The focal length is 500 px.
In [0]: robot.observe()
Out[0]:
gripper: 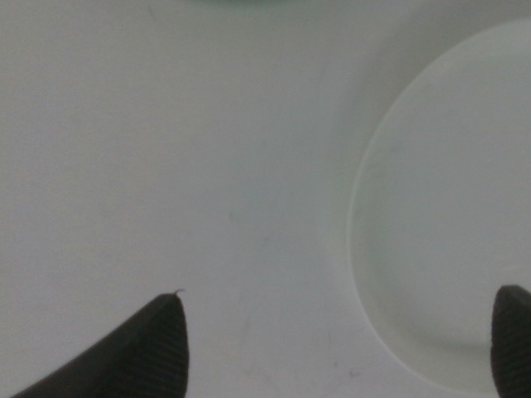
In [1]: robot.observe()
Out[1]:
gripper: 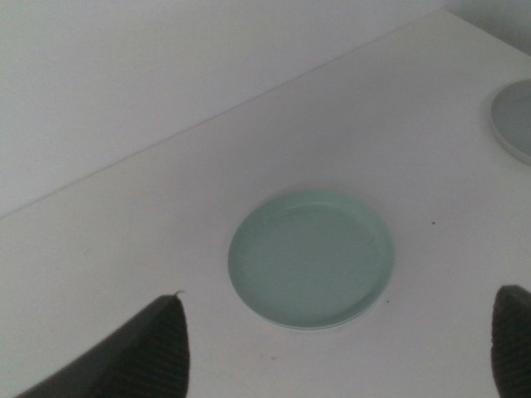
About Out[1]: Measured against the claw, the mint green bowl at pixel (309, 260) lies left.
